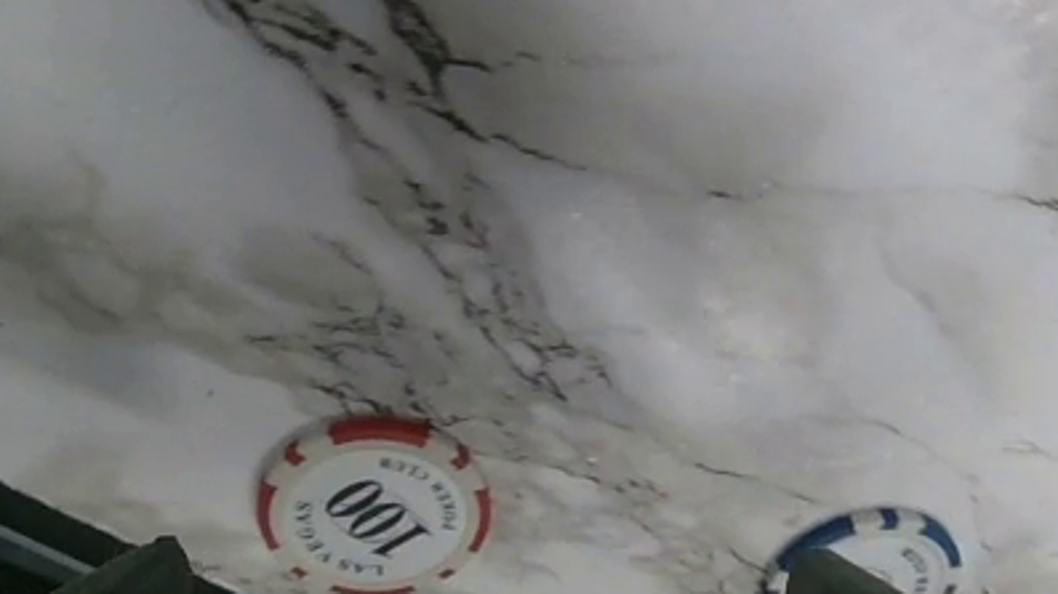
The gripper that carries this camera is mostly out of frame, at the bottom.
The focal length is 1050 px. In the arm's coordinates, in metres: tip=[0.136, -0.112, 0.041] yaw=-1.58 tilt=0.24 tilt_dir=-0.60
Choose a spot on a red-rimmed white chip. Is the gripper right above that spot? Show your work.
Red-rimmed white chip: pixel (371, 504)
Spot straight below the gripper: (465, 431)
Gap right in the picture ≈ -0.017 m
Gap up in the picture ≈ -0.014 m
Picture right, in the arm's axes = (cos(yaw), sin(yaw)) = (cos(-1.58), sin(-1.58)) = (-0.009, -1.000)
Picture up, in the arm's axes = (-sin(yaw), cos(yaw)) = (1.000, -0.009)
Move = gap right × picture right + gap up × picture up = -0.017 × (-0.009, -1.000) + (-0.014) × (1.000, -0.009) = (-0.014, 0.017) m
Target = tip + move = (0.136, -0.112) + (-0.014, 0.017) = (0.122, -0.095) m
Distance to move = √((-0.014)² + 0.017²) = 0.022 m
Lined up (within 0.02 m)? 0.022 ≥ 0.02, so no
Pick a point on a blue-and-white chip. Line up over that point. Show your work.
Blue-and-white chip: pixel (899, 544)
Spot straight below the gripper: (465, 431)
Gap right in the picture ≈ 0.081 m
Gap up in the picture ≈ -0.033 m
Picture right, in the arm's axes = (cos(yaw), sin(yaw)) = (cos(-1.58), sin(-1.58)) = (-0.009, -1.000)
Picture up, in the arm's axes = (-sin(yaw), cos(yaw)) = (1.000, -0.009)
Move = gap right × picture right + gap up × picture up = 0.081 × (-0.009, -1.000) + (-0.033) × (1.000, -0.009) = (-0.034, -0.081) m
Target = tip + move = (0.136, -0.112) + (-0.034, -0.081) = (0.102, -0.193) m
Distance to move = √((-0.034)² + (-0.081)²) = 0.088 m
Lined up before moving (within 0.02 m)? 0.088 ≥ 0.02, so no
